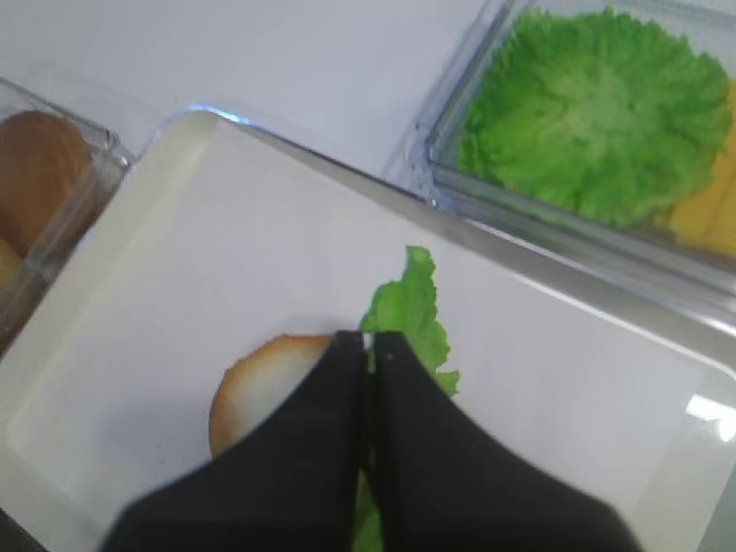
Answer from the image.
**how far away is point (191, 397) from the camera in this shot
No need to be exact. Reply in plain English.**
Measured from the camera, point (191, 397) is 31 cm away.

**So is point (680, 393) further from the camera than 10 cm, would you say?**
Yes

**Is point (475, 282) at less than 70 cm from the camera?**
Yes

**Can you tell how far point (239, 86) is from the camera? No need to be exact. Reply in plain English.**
From where the picture was taken, point (239, 86) is about 38 cm away.

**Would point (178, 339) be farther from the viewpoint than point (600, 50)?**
Yes

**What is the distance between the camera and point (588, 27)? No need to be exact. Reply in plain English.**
The camera sees point (588, 27) at a depth of 28 cm.

